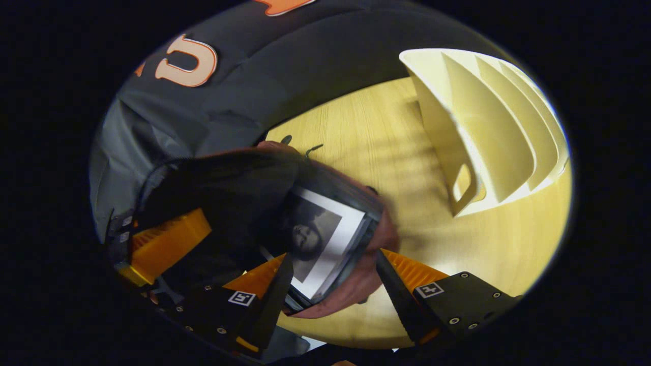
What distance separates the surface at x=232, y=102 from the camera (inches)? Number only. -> 16.1
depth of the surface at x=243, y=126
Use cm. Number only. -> 54.8
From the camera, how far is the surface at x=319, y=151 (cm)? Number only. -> 42.6
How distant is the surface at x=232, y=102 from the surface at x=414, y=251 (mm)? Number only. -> 655
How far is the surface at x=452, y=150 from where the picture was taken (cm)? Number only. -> 14.1
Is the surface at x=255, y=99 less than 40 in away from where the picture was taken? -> Yes
